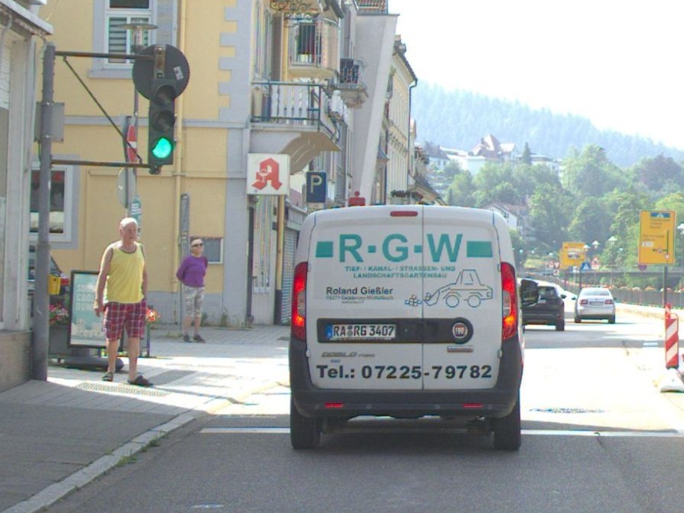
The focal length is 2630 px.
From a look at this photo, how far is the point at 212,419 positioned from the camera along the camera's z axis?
23.1 metres

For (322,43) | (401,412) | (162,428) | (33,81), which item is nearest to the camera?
(401,412)

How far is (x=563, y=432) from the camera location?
2162 centimetres

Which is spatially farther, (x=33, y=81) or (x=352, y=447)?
(x=33, y=81)

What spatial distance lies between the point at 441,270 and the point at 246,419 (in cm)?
450

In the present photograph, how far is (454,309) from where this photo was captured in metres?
19.1

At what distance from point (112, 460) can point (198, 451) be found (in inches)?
54.1

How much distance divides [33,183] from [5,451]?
8454mm

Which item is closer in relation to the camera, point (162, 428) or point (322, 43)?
point (162, 428)

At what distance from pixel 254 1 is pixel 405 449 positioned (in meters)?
33.8

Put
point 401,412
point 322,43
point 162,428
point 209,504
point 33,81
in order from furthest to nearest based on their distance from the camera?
1. point 322,43
2. point 33,81
3. point 162,428
4. point 401,412
5. point 209,504

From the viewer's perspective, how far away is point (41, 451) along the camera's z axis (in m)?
18.5

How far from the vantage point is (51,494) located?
15.9m

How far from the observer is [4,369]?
24044mm

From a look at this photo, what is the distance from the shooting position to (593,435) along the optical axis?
21.3 metres

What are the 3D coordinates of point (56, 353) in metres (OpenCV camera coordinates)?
(-2.89, 0.98, 26.70)

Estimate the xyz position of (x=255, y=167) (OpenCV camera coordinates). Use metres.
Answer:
(-1.73, -1.75, 52.57)

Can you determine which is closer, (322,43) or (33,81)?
(33,81)

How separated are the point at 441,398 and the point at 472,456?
534 millimetres

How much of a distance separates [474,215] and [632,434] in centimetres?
332

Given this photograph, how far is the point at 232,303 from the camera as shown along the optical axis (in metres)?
52.6

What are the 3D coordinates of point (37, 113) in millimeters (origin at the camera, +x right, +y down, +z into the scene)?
(-3047, -1423, 26482)

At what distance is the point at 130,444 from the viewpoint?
1965cm
